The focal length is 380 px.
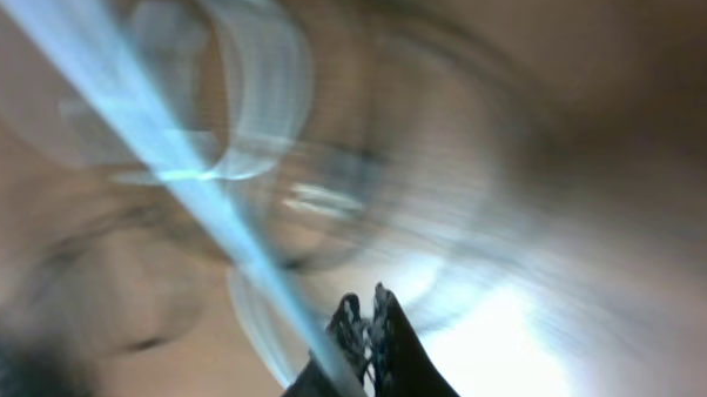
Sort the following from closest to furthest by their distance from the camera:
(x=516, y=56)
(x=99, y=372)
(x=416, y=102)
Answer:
(x=516, y=56)
(x=416, y=102)
(x=99, y=372)

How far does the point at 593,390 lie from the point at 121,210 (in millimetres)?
315

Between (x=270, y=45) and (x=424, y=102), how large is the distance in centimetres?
9.5

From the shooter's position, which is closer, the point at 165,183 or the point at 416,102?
the point at 416,102

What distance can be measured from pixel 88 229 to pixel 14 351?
205mm

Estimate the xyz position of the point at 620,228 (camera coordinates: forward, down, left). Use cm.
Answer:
(13.1, 1.0, -9.3)

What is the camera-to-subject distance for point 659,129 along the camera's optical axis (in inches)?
4.84

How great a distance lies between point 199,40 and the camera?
232 millimetres

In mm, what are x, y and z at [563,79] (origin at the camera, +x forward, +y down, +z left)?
(136, -43, -76)

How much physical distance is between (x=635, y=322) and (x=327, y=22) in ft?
0.587

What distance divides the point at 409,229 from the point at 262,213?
90 mm

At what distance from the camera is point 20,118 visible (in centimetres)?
37.4

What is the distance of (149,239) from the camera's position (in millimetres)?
277

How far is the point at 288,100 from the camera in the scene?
0.660 ft

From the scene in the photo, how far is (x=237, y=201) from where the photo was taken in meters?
0.227

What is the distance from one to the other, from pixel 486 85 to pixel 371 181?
65mm

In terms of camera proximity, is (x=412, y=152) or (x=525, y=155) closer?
(x=525, y=155)

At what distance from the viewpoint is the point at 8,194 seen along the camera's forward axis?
1.325 feet

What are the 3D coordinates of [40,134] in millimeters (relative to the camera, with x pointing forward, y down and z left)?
(354, -60, 291)

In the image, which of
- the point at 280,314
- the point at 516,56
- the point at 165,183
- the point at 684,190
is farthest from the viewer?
the point at 165,183

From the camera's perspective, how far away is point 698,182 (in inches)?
4.69

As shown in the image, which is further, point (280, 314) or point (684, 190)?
point (280, 314)

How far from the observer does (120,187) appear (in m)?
0.291
